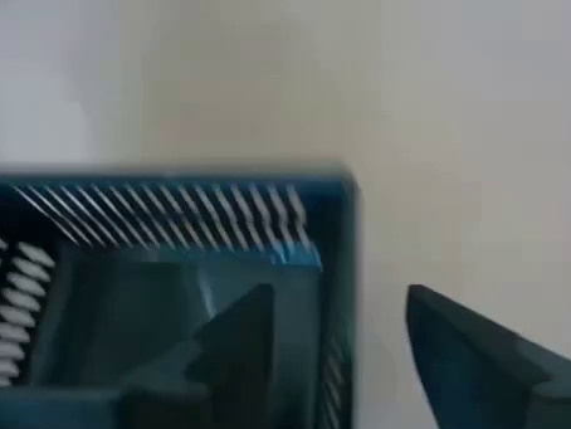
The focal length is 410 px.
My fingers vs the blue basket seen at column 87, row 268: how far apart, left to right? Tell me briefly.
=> About 9.4cm left, I think.
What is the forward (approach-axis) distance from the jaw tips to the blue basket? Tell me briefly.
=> The blue basket is 4.5cm ahead.
